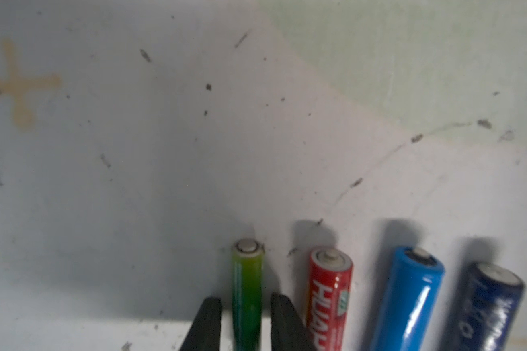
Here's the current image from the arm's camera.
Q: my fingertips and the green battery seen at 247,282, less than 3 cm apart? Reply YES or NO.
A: YES.
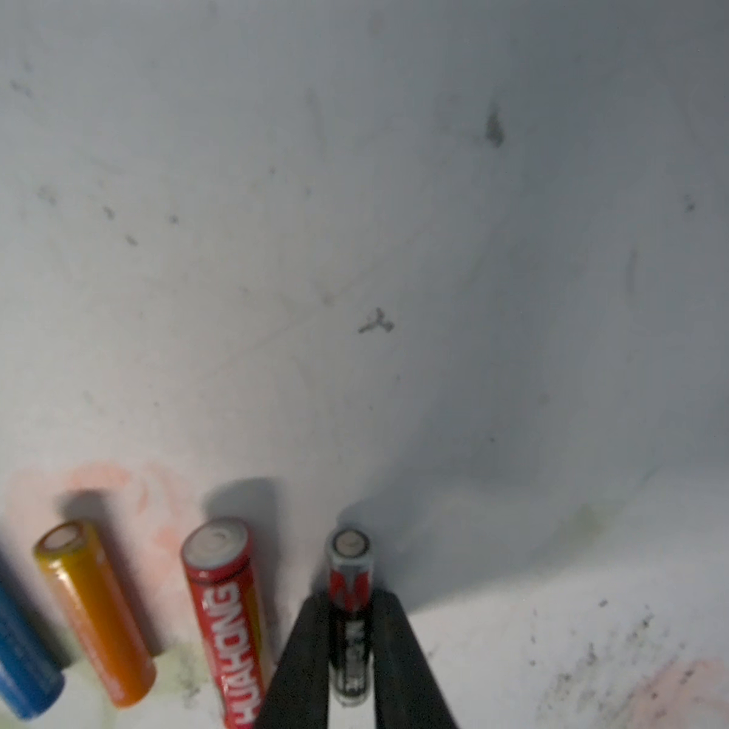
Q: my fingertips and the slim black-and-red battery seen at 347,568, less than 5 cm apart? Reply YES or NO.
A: YES.
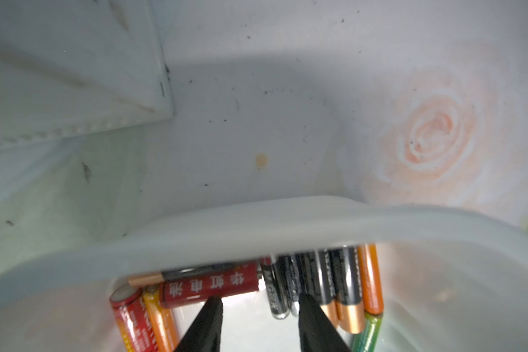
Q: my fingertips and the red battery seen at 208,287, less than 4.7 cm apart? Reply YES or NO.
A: YES.
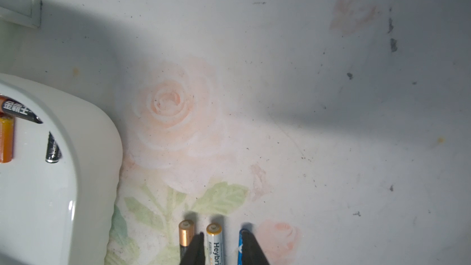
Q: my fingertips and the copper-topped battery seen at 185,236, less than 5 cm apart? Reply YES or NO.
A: NO.
